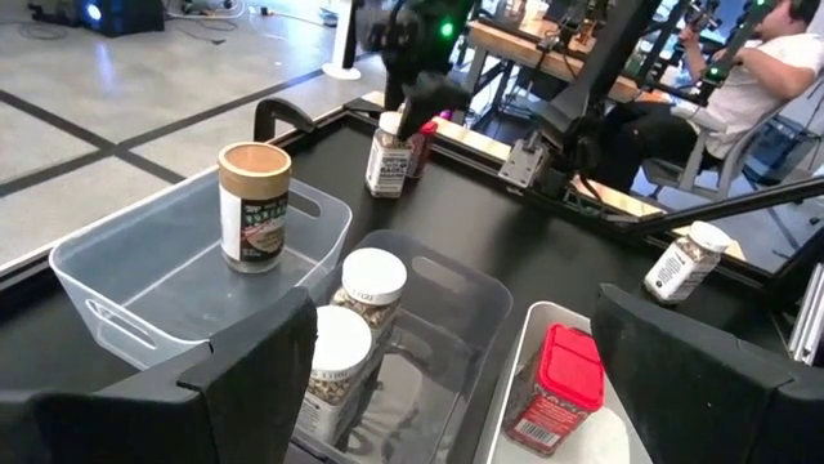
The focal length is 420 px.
Could you tell me how long the tan-topped jar seen at (252, 205) is in the real world? (in cm) A rough figure will do. Say it as you would aloud.
Answer: twelve centimetres
Would a 3 centimetres slot accommodate the tan-topped jar seen at (252, 205) widthwise? Yes or no?
Answer: no
Please tell me the depth of the red-topped jar seen at (559, 386) as seen from the camera. (in cm) A rough figure will do. Say it as you would aloud.
Answer: thirty centimetres
From this vantage point, how far off is the tan-topped jar seen at (252, 205)? (in cm) A rough figure will do. Say it as you would aloud.
Answer: thirty-six centimetres
